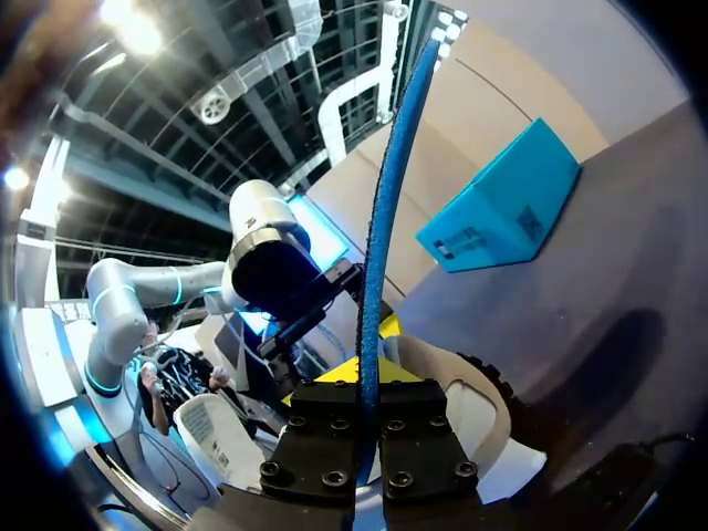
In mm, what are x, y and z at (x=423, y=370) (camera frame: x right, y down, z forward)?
(26, 47, 103)

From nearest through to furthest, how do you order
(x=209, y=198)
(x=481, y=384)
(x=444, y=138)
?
1. (x=481, y=384)
2. (x=444, y=138)
3. (x=209, y=198)

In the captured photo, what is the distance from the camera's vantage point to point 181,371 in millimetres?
833

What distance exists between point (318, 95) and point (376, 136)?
350.9 centimetres

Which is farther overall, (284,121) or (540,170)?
(284,121)

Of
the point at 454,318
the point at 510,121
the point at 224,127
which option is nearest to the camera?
the point at 454,318

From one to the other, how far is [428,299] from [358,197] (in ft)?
5.271

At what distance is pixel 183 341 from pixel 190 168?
3.592 meters

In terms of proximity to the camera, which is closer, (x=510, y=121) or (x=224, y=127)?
(x=510, y=121)

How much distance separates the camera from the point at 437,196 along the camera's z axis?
1.997 meters

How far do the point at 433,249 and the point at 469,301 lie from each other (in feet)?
0.791

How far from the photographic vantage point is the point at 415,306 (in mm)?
640

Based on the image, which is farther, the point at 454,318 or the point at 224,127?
the point at 224,127

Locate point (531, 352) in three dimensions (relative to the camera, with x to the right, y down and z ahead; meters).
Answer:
(0.146, 0.073, 0.165)

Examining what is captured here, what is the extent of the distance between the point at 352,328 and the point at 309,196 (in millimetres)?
1270

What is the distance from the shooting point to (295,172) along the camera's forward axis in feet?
18.057

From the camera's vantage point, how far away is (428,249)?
0.615 metres

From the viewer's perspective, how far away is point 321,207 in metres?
2.003

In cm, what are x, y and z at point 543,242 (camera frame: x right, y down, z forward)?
(26.9, -4.5, 28.6)

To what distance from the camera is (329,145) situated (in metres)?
5.077

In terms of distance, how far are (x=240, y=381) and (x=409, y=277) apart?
175.4 cm

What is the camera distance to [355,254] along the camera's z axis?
6.569 ft

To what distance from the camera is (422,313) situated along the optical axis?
0.545 metres
